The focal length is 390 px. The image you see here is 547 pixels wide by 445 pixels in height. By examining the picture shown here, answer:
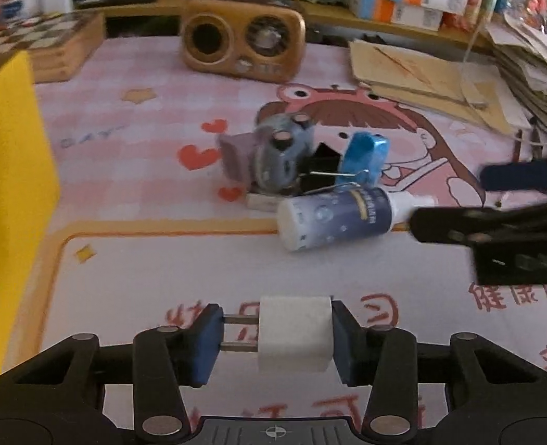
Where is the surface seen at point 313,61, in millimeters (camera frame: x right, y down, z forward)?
(51, -207, 468)

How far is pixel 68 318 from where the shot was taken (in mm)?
197

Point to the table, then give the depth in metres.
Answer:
[151,149], 0.308 metres

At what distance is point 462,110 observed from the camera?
0.420 meters

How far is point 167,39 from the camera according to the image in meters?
0.478

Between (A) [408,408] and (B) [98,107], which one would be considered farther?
(B) [98,107]

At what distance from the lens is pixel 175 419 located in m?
0.062

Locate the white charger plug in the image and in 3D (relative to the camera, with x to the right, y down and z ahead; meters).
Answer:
(294, 340), at (0.007, 0.041, 0.132)

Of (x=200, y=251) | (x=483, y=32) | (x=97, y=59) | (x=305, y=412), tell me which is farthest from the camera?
(x=483, y=32)

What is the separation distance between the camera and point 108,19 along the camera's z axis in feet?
1.642

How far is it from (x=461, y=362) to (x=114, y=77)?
0.434 m

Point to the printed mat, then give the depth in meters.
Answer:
(406, 274), 0.245 meters

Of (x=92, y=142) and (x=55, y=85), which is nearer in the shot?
(x=92, y=142)

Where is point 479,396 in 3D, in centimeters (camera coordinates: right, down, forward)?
(4.0, 3.4, 6.3)

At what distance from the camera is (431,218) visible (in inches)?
7.09

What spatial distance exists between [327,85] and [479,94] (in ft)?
0.708

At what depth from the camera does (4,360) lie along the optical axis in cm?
16.9

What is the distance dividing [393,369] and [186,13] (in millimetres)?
401

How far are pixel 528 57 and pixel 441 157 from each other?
0.917ft

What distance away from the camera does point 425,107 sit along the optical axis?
1.343 feet
